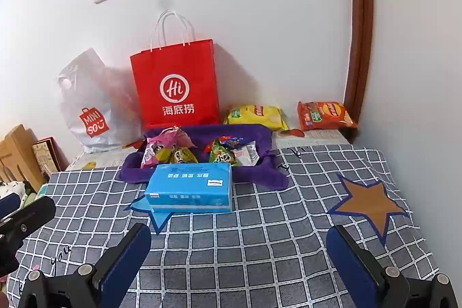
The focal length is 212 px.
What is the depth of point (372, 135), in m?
0.593
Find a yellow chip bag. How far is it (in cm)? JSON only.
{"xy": [257, 114], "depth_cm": 62.3}
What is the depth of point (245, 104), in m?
0.683
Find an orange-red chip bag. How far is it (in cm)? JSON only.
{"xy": [324, 114], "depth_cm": 62.6}
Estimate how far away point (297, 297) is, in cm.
24.5
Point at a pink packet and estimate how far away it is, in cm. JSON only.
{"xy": [161, 143], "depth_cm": 44.7}
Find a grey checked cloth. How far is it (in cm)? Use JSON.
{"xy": [252, 275], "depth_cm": 27.6}
